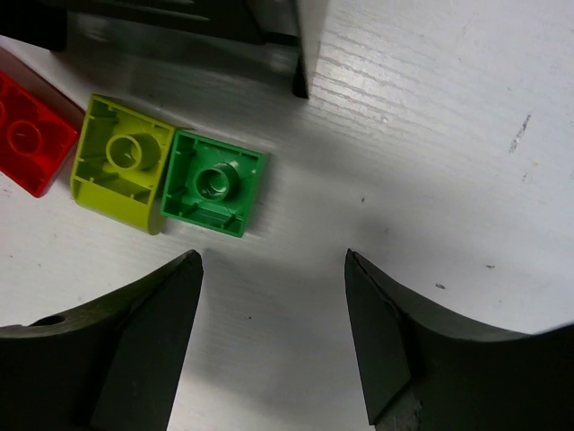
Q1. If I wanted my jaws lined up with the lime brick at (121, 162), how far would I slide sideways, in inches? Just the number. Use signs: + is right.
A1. -2.2

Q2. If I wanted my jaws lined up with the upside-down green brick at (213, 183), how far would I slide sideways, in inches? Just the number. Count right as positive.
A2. -0.9

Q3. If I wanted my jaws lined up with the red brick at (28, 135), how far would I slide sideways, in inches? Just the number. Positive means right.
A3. -3.5

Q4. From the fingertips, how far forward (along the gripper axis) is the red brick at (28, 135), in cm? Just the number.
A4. 2.3

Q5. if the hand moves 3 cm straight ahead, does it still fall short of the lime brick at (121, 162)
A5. no

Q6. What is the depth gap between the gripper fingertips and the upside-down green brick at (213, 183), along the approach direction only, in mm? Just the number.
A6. 14

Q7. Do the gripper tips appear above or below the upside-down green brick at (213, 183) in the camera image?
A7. below

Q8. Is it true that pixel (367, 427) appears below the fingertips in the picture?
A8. yes

